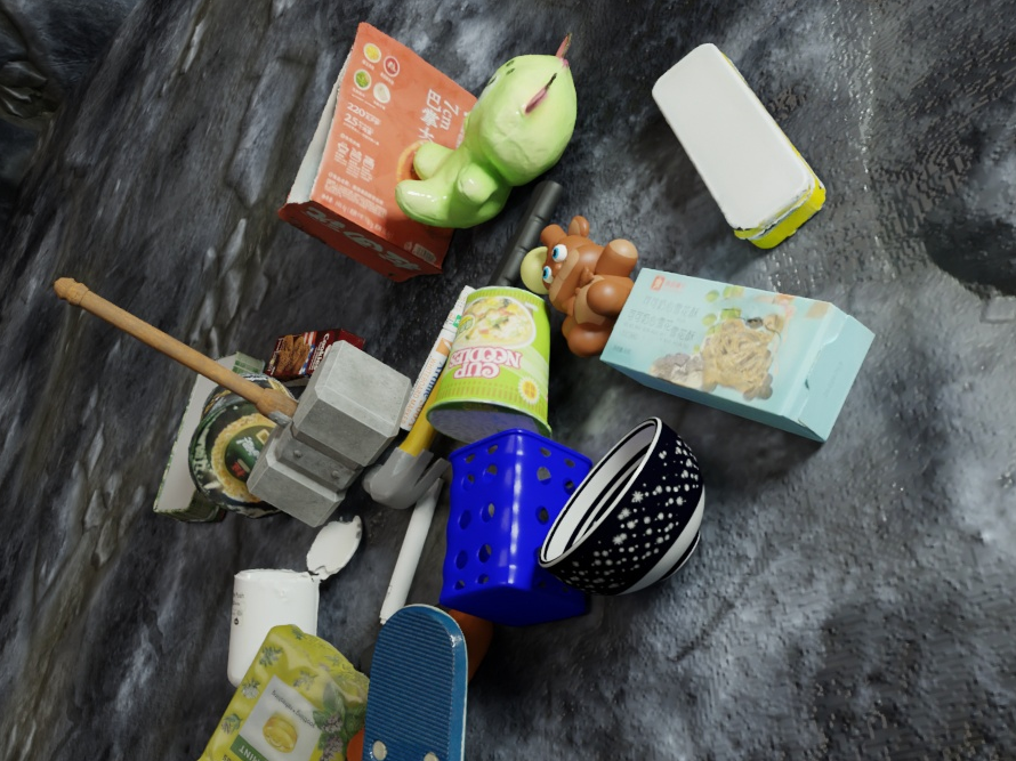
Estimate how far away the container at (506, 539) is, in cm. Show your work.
Edge pixels: (515, 428), (515, 626)
True size across the line of sight ≈ 14.1 cm
Apparent size = 626 - 428 = 198 px
Focal length ≈ 1050 px
Distance from the camera = focal length * true size / apparent size = 1050 * 14.1 / 198 = 74.8 cm
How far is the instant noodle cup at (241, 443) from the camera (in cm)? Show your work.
Edge pixels: (247, 374), (230, 511)
True size across the line of sight ≈ 14.5 cm
Apparent size = sqrt((247 - 230)^2 + (511 - 374)^2) = 138 px
Distance from the camera = focal length * true size / apparent size = 1050 * 14.5 / 138 = 110.3 cm
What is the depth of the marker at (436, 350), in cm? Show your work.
Edge pixels: (472, 287), (401, 429)
True size across the line of sight ≈ 14.9 cm
Apparent size = sqrt((472 - 401)^2 + (429 - 287)^2) = 159 px
Distance from the camera = focal length * true size / apparent size = 1050 * 14.9 / 159 = 98.4 cm
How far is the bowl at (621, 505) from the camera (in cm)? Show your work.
Edge pixels: (684, 440), (571, 586)
True size across the line of sight ≈ 11.7 cm
Apparent size = sqrt((684 - 571)^2 + (586 - 440)^2) = 185 px
Distance from the camera = focal length * true size / apparent size = 1050 * 11.7 / 185 = 66.4 cm
